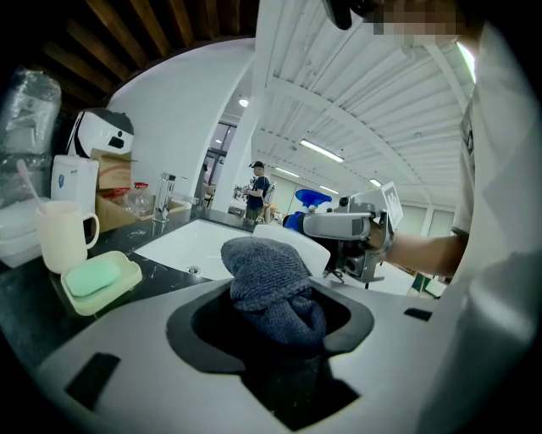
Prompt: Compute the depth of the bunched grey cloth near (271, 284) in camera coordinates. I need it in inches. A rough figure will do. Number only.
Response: 3

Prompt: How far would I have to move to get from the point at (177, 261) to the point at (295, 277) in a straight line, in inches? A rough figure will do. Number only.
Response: 19

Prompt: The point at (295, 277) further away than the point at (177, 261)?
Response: No.

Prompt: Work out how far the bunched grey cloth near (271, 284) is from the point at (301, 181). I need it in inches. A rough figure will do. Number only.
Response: 199

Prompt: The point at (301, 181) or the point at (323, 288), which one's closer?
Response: point at (323, 288)

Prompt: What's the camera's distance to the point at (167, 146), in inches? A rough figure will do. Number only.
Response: 35

